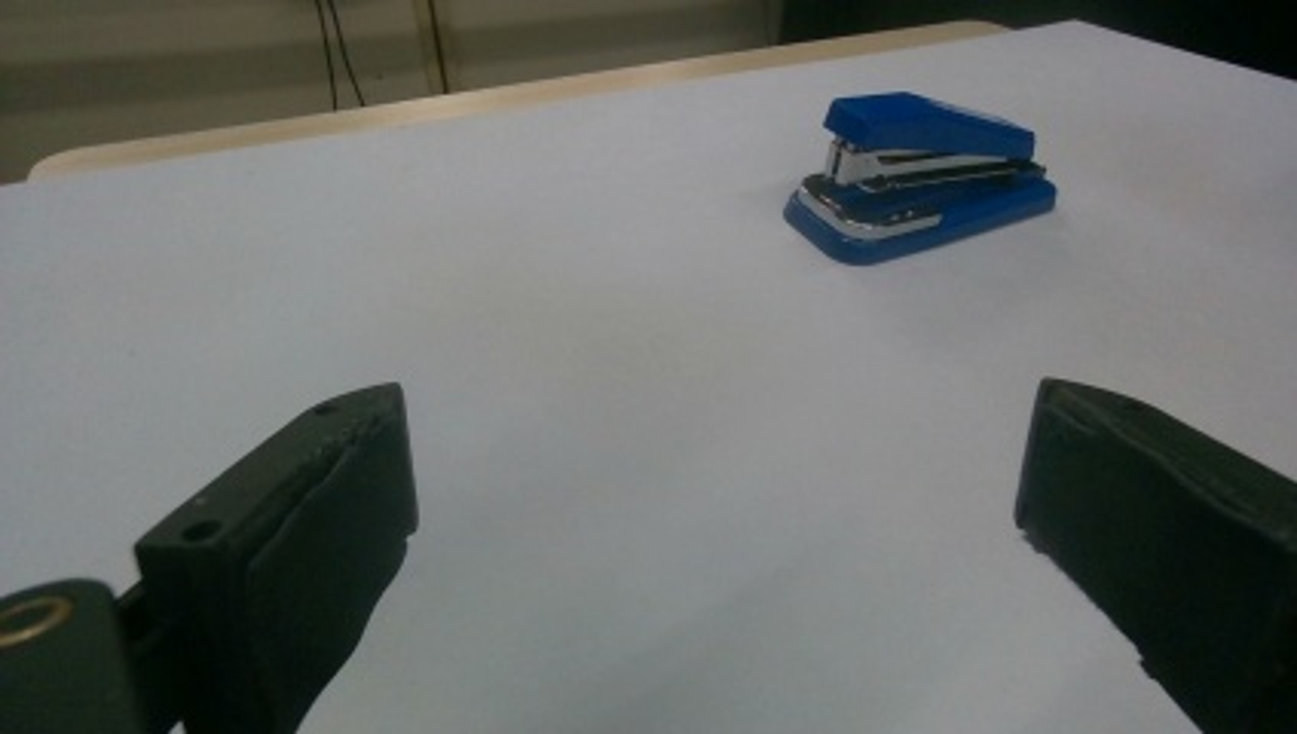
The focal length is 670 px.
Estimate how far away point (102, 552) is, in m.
0.174
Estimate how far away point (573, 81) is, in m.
0.510
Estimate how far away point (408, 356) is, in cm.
23.5
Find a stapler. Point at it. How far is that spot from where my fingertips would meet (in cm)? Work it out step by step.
Where the fingertips would meet: pixel (705, 411), depth ≈ 11.4 cm
Stapler: pixel (934, 175), depth ≈ 29.7 cm
Forward = object depth - fingertip depth = 29.7 - 11.4 = 18.3 cm
Right of the fingertips ≈ 11.9 cm
Down from the fingertips ≈ -9.4 cm
Distance = sqrt(forward^2 + right^2 + down^2) = sqrt(18.3^2 + 11.9^2 + (-9.4)^2) = 23.8 cm
